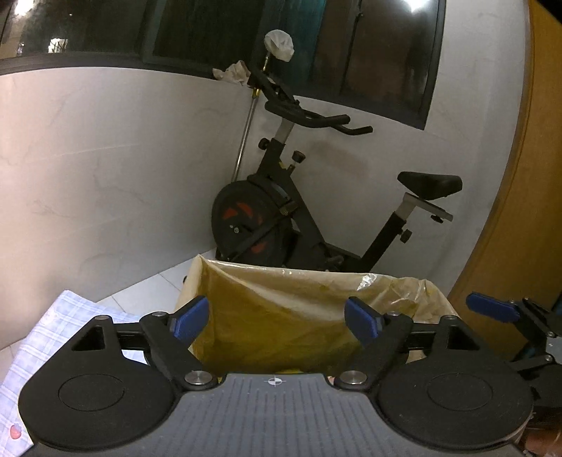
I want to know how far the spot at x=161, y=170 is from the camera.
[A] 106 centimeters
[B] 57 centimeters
[A] 106 centimeters
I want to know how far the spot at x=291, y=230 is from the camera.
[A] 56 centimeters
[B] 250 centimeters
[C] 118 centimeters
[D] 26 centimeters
[C] 118 centimeters
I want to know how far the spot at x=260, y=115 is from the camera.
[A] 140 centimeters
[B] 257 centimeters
[A] 140 centimeters
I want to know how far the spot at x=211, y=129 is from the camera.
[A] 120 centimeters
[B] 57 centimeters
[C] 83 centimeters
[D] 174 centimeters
[A] 120 centimeters
